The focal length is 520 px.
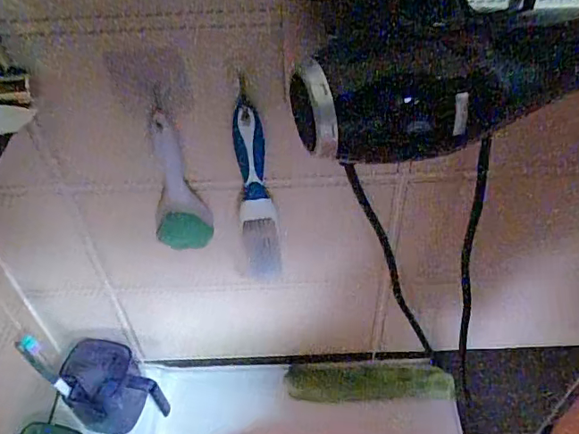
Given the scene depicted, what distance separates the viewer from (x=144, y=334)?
645 millimetres

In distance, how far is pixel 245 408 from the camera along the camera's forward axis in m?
0.688

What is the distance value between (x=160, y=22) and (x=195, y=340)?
40.8 cm

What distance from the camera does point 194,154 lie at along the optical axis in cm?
44.6

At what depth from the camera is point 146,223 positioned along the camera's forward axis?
513mm

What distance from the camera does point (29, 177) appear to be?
46.7 cm

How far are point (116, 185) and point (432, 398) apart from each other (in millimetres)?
481

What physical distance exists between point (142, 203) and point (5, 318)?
8.85 inches

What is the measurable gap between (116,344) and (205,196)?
0.262 meters

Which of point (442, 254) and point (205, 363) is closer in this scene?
point (442, 254)

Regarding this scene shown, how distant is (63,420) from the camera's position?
607 millimetres

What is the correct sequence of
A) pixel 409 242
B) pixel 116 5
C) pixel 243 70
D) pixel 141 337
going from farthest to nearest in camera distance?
pixel 141 337 → pixel 409 242 → pixel 243 70 → pixel 116 5

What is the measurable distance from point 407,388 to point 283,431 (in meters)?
0.174

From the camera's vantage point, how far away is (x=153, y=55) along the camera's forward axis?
382 mm

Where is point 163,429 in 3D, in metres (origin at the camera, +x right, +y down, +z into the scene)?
(-0.159, 0.270, 0.664)

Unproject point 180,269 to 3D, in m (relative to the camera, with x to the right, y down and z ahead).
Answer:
(-0.118, 0.056, 0.565)

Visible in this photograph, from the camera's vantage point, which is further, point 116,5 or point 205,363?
point 205,363

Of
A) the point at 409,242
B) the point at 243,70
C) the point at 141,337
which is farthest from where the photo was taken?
the point at 141,337

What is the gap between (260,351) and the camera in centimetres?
67.2

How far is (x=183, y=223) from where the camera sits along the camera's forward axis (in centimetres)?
48.2

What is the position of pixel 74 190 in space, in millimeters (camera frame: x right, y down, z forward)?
(-196, -24, 478)

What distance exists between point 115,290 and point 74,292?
0.150 ft
